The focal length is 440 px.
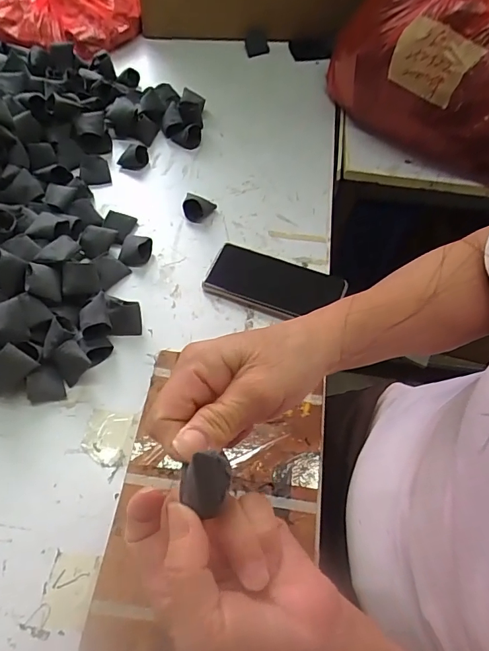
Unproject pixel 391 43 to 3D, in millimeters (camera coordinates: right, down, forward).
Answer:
(189, -363, 571)

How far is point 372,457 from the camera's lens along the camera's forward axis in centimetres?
42.4

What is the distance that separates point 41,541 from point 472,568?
344mm

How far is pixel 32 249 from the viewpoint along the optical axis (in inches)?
19.85

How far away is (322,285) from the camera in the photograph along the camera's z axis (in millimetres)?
547

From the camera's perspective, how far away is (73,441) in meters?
0.438

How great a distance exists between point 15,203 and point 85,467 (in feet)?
1.133

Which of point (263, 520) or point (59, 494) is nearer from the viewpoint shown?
point (263, 520)

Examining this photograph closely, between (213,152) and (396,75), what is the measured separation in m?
0.265

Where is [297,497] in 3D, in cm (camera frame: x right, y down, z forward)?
(4.9, 15.8, 40.8)

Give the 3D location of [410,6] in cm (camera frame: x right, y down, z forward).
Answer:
(20.8, -40.0, 55.7)

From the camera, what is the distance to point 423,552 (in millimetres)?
328

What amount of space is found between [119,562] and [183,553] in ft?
0.746

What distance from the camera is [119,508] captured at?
40.1 cm

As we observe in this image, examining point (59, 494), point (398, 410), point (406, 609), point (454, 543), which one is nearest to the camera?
point (454, 543)

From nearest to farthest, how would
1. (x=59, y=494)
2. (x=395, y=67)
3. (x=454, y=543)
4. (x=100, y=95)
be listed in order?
(x=454, y=543) < (x=59, y=494) < (x=395, y=67) < (x=100, y=95)

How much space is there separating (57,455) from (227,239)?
31.9 centimetres

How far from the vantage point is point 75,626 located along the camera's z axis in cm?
35.9

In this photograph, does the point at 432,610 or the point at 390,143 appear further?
the point at 390,143

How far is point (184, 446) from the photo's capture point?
21.4cm

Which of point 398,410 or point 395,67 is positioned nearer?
point 398,410

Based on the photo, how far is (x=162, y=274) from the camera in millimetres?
547

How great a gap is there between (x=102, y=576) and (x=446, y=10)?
0.690m
